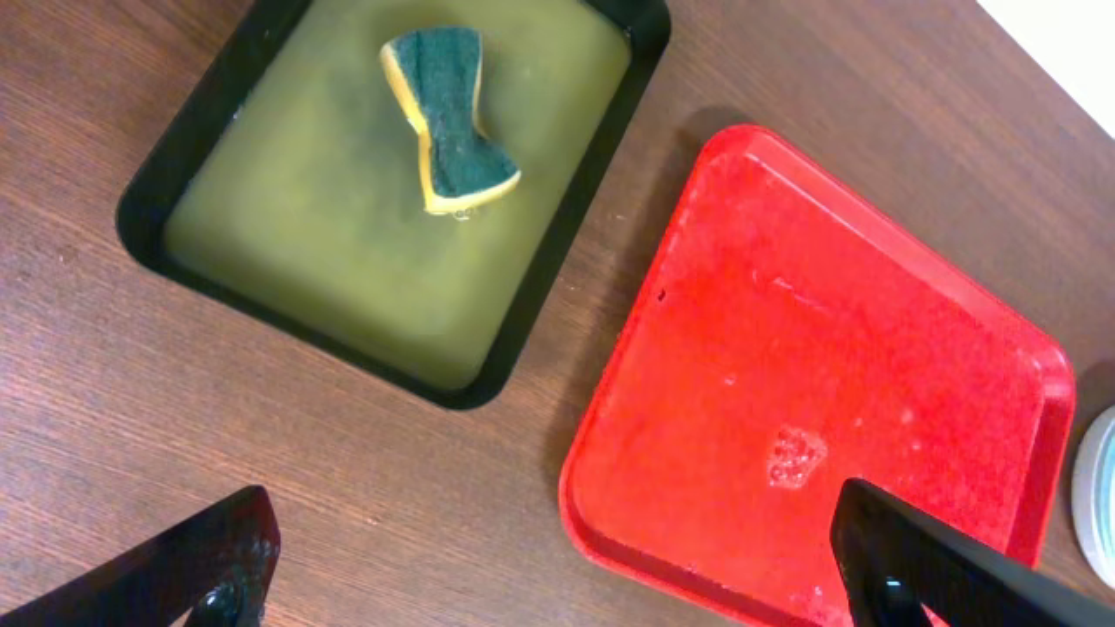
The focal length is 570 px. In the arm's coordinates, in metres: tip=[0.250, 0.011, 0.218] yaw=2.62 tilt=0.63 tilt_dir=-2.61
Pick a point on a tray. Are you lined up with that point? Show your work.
Tray: pixel (823, 363)
Where the gripper would land if lowered straight down: (414, 407)
Gap right in the image ≈ 0.287 m
Gap up in the image ≈ 0.026 m
Image right, in the arm's axes = (cos(yaw), sin(yaw)) = (cos(2.62), sin(2.62)) = (-0.867, 0.498)
Image up, in the arm's axes = (-sin(yaw), cos(yaw)) = (-0.498, -0.867)
Move = gap right × image right + gap up × image up = 0.287 × (-0.867, 0.498) + 0.026 × (-0.498, -0.867) = (-0.262, 0.120) m
Target = tip + move = (0.250, 0.011) + (-0.262, 0.120) = (-0.012, 0.131) m
Length of the move = √((-0.262)² + 0.120²) = 0.288 m
Lined up (within 0.02 m)? 0.288 ≥ 0.02, so no
